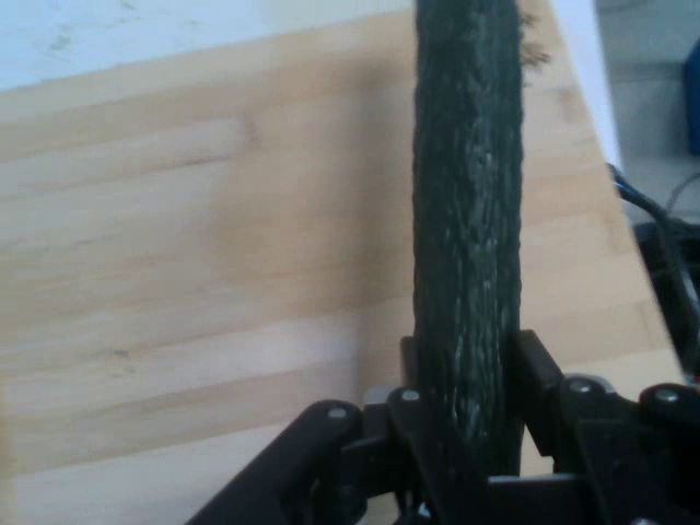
Input: Work out how far the board at pixel (196, 275) is from the camera's viewpoint. Measure in m. Leave out the unit.
Output: 0.341
Input: How far does the camera sit from the cucumber at pixel (467, 218)? Measure in m. Leave out the unit.
Output: 0.177
Input: farther from camera: point (32, 509) or point (181, 143)?
Output: point (181, 143)
Input: i need the depth for point (333, 220)
Measure in m. Leave out the unit.
Output: 0.345
Input: how far apart the board at pixel (196, 275) and the cucumber at pixel (467, 218)
Measure in m. Leave out the unit.
Output: 0.199
Input: Please give distance of point (652, 50) from point (181, 143). Measure in m. Leave out the unit.
Output: 0.920
